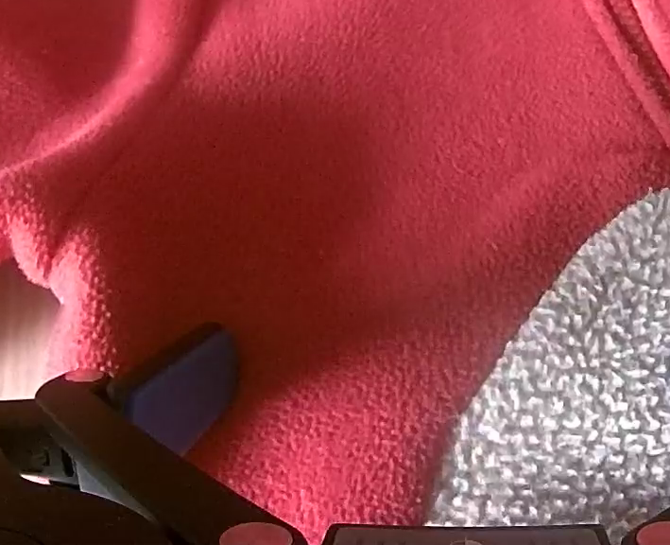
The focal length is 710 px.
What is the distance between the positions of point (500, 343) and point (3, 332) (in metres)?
0.131

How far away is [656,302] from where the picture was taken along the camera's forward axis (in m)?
0.152

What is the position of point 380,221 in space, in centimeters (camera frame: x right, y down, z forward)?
(1.1, -1.3, 18.0)

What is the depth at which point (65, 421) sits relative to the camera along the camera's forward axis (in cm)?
9.2

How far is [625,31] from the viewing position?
0.675 feet

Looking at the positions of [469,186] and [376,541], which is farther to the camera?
[469,186]

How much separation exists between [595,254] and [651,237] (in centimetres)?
1.5

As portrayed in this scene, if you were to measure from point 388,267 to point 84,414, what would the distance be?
94 millimetres

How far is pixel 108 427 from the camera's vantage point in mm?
91

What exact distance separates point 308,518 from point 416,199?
0.085 meters

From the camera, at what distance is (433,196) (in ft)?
0.594

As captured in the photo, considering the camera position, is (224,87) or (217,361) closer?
(217,361)

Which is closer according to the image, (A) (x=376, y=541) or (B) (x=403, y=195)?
(A) (x=376, y=541)

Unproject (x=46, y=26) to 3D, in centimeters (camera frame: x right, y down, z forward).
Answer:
(-9.3, -7.1, 19.9)

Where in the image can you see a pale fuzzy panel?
(651, 353)

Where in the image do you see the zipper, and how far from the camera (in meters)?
(644, 54), 0.199 meters

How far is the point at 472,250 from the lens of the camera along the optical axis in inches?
6.72

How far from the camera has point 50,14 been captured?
20.1 cm

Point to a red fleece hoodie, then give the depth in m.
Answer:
[368,69], 0.205 m

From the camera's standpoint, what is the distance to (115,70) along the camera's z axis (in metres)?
0.205
